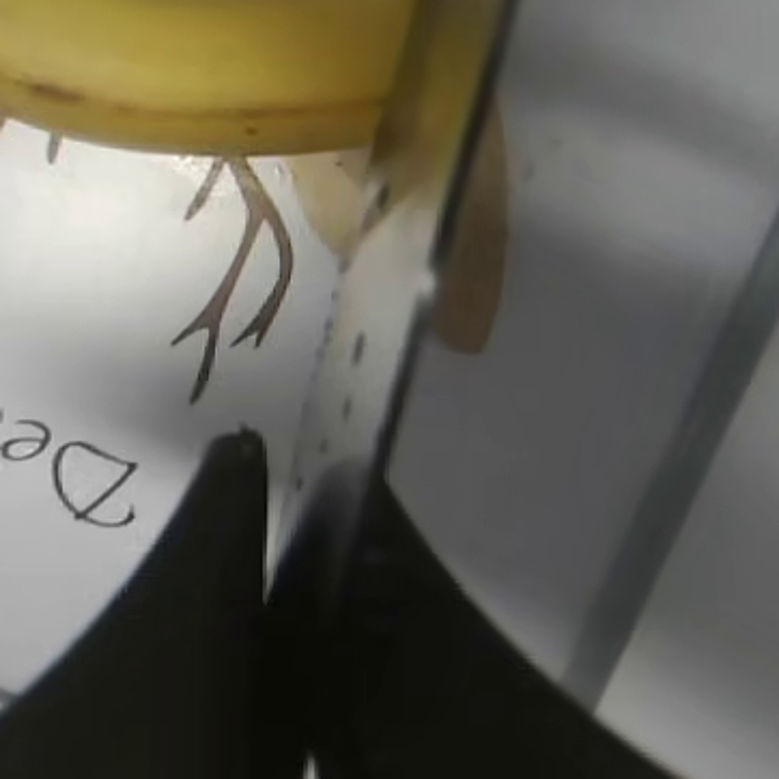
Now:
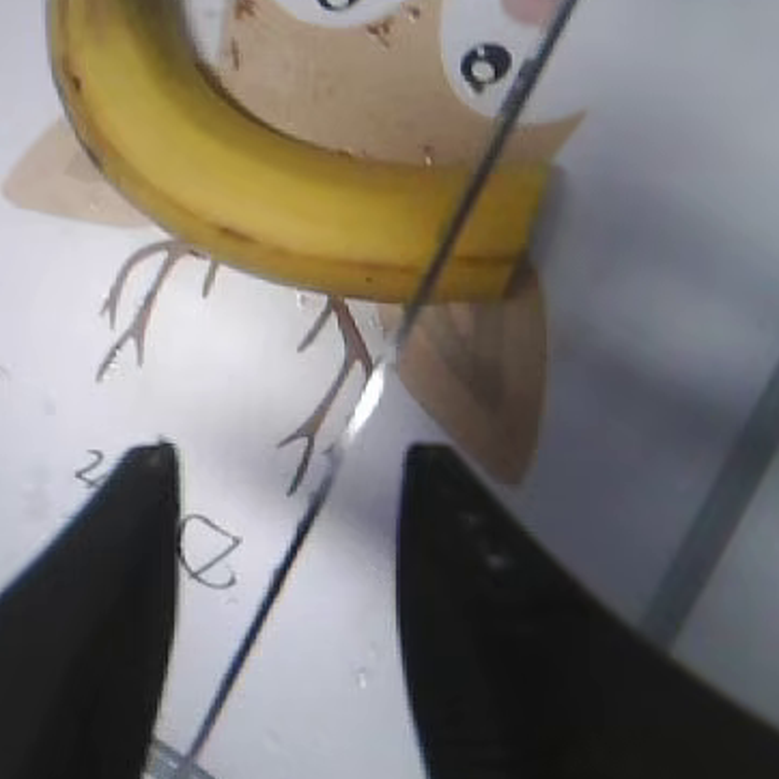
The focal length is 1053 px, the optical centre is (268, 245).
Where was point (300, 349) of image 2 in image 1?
[187, 216]
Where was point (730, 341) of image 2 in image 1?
[730, 149]
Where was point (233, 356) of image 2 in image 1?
[100, 236]
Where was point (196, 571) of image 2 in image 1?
[83, 510]
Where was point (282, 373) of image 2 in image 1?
[167, 249]
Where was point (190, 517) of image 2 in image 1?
[66, 446]
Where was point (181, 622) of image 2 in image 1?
[73, 576]
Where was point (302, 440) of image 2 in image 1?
[202, 332]
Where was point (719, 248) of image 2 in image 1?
[713, 31]
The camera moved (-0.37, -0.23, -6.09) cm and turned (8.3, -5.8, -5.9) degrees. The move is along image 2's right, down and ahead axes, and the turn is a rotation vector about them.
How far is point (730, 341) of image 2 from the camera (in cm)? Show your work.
In image 1: (730, 149)
Lens distortion: small
Without the rotation = (730, 149) rotated by (-8.3, 5.8, 5.9) degrees = (864, 357)
Shift in x = 864 - 730 = 134 px
Pixels from centre = 864 - 268 = 596 px
Depth = (focal length * move right - pixels from centre * move ahead) / shift = (1053 * (-0.37) - 596 * (-6.09)) / 134 = (-389.61 - (-3629.64)) / 134 = 3240.03 / 134 = 24.2 cm
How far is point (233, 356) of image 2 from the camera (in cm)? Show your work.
In image 1: (100, 236)
Lens distortion: small
Without the rotation = (100, 236) rotated by (-8.3, 5.8, 5.9) degrees = (201, 377)
Shift in x = 201 - 233 = -32 px
Pixels from centre = 201 - 268 = -67 px
Depth = (focal length * move right - pixels from centre * move ahead) / shift = (1053 * (-0.37) - (-67) * (-6.09)) / (-32) = (-389.61 - 408.03) / (-32) = -797.64 / (-32) = 24.9 cm
